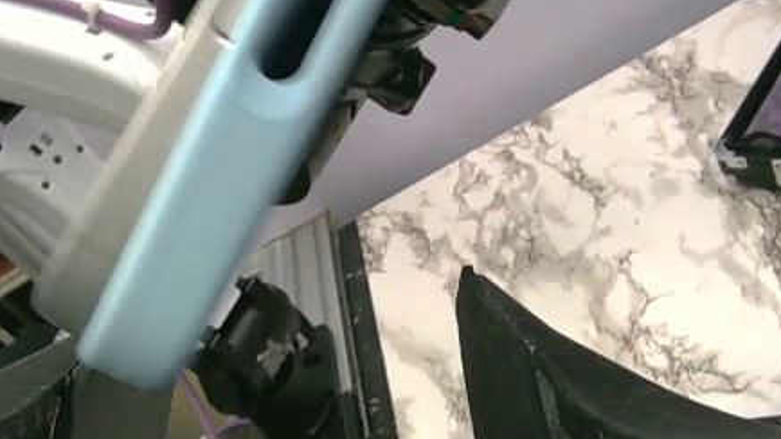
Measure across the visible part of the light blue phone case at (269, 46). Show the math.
True span: about 1.5 cm
Edge pixels: (216, 17), (341, 85)
Span in the image = sqrt((341 - 216)^2 + (85 - 17)^2) = 142 px
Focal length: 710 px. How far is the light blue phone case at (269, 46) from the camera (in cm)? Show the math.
Depth = focal length * true span / span in the image = 710 * 1.5 / 142 = 7.5 cm
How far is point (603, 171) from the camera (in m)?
0.63
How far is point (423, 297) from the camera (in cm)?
63.8
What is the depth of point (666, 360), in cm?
46.2
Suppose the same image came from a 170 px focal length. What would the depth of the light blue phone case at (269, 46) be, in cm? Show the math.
Depth = focal length * true span / span in the image = 170 * 1.5 / 142 = 1.8 cm
